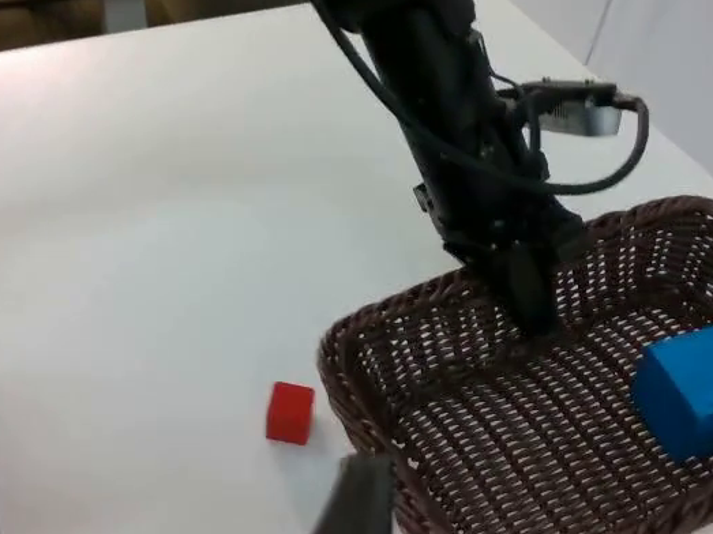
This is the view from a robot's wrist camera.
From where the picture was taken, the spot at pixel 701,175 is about 85.0 cm away.
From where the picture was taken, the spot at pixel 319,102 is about 85.7 cm away.
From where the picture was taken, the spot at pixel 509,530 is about 53.4 cm away.
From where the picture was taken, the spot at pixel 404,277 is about 70.5 cm away.
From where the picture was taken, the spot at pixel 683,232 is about 65.8 cm away.
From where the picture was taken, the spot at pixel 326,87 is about 87.7 cm away.
